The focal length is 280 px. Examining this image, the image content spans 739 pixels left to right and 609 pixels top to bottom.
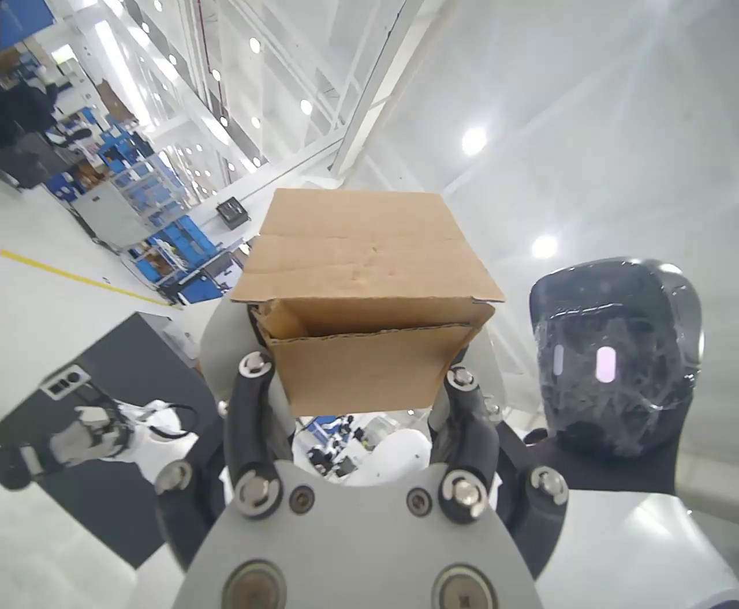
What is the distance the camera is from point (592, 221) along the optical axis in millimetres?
4706

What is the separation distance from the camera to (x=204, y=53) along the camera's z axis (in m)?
6.71

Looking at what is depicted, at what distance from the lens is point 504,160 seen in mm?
5137

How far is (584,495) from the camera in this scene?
0.25m

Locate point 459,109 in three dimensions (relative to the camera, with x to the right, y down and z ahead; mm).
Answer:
(1893, -3771, 5083)

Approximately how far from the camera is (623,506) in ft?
0.74

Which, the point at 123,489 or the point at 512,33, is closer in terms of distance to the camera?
the point at 123,489

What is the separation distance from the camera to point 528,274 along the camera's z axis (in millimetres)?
6390

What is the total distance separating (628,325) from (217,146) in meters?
9.49

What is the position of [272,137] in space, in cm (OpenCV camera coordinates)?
(-258.3, -503.3, 796.5)

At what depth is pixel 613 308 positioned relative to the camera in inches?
10.89

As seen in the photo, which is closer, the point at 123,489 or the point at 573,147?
the point at 123,489

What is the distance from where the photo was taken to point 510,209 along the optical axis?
5.70 meters

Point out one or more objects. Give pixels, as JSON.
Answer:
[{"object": "carton", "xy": [361, 288]}]

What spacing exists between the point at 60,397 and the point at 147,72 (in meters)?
9.65

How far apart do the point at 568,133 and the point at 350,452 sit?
771.0 cm

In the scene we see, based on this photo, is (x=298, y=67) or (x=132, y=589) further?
(x=298, y=67)

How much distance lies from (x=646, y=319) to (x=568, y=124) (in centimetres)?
563.5
